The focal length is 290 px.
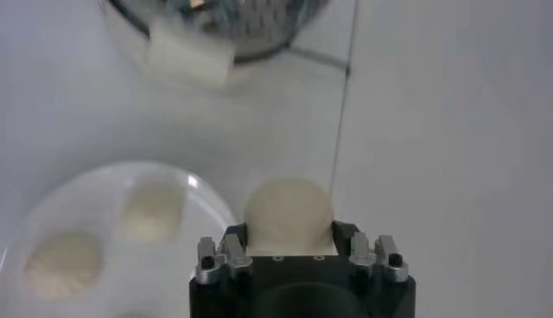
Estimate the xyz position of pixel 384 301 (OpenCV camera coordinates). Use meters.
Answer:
(0.049, 0.064, 0.132)

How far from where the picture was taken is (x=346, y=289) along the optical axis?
0.137m

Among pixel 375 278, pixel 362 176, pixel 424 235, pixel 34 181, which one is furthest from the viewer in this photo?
pixel 424 235

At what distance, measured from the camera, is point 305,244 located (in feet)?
0.753

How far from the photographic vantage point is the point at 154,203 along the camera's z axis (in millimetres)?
440

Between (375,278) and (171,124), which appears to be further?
(171,124)

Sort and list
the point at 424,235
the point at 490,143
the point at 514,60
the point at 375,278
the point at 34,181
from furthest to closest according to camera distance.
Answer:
the point at 514,60 → the point at 490,143 → the point at 424,235 → the point at 34,181 → the point at 375,278

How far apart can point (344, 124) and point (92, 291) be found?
0.526 m

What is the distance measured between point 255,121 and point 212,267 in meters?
0.397

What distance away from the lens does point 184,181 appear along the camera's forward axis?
0.452 metres

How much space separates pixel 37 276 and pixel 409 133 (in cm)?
73.9

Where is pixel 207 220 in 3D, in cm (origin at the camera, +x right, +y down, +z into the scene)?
(-11.8, 9.4, 47.4)

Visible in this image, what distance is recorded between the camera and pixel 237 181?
1.654 feet

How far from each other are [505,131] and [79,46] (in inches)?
41.68

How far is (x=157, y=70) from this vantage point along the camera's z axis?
0.281 metres

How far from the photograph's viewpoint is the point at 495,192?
795 millimetres

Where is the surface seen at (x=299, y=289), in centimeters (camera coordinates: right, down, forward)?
(1.0, 5.9, 13.2)

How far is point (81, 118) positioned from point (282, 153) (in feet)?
1.074

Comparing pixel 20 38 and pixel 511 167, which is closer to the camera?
pixel 20 38

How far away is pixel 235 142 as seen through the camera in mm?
507

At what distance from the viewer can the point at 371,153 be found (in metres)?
0.630

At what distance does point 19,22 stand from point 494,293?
1148 mm

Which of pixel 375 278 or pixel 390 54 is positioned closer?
pixel 375 278
